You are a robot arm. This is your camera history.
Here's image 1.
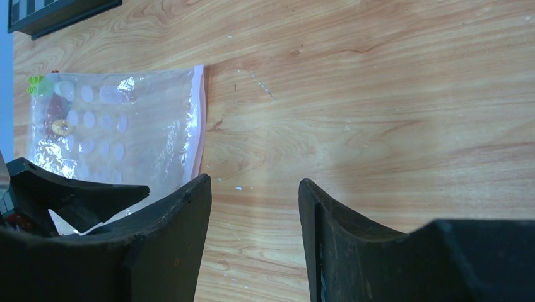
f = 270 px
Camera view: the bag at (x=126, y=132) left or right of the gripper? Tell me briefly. Left, I think.
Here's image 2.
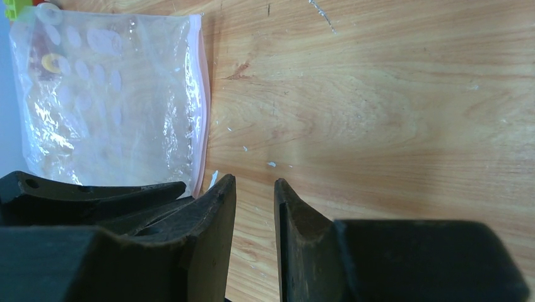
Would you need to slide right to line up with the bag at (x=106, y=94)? No.
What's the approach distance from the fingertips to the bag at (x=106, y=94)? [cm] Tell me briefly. Something like 17.8 cm.
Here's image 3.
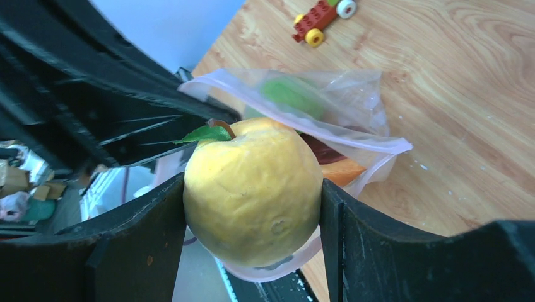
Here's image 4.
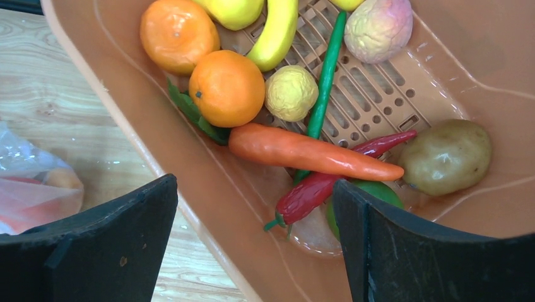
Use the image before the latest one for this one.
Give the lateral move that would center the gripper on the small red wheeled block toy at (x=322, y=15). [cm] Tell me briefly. Approximately 9.7 cm to the right.
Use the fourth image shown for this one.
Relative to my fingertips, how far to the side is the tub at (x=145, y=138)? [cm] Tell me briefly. Looks like 7.5 cm to the left.
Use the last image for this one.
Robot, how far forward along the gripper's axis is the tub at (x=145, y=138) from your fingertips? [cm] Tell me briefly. 4.1 cm along the approach axis.
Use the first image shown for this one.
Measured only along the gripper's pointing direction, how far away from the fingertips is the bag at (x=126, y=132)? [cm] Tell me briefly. 17.6 cm along the approach axis.
